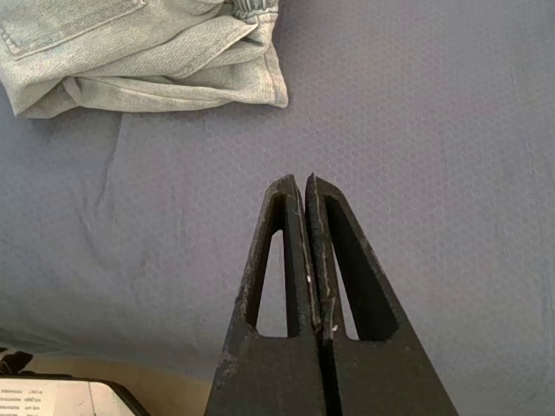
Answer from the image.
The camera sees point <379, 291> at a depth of 3.7 inches.
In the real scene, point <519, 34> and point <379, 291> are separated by 13.8 inches, point to point.
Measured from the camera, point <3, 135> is 15.1 inches away.
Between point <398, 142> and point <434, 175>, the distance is 1.3 inches.
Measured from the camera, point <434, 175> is 12.9 inches away.
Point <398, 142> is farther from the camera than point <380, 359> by 10.2 inches.
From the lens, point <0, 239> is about 14.2 inches away.
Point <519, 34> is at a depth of 14.3 inches.
